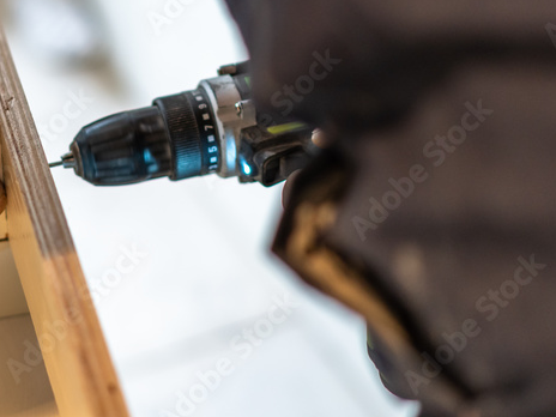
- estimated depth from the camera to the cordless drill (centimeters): 63
